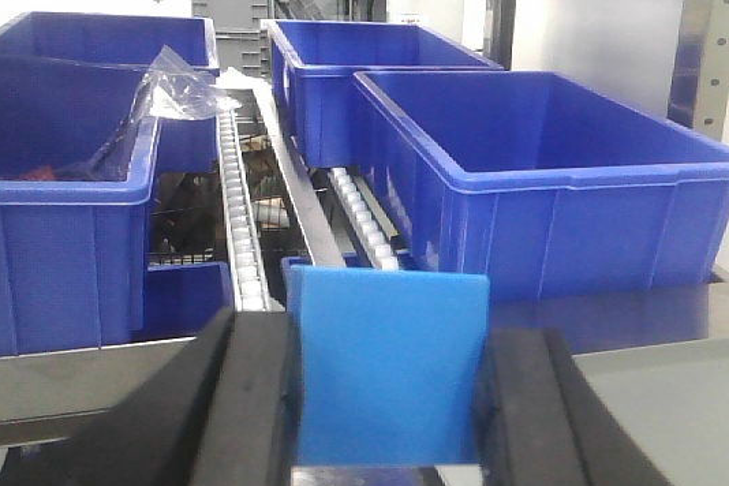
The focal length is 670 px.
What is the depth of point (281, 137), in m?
1.215
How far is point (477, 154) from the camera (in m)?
1.104
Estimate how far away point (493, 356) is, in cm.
10.6
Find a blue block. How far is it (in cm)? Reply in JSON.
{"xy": [384, 347], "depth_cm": 11.4}
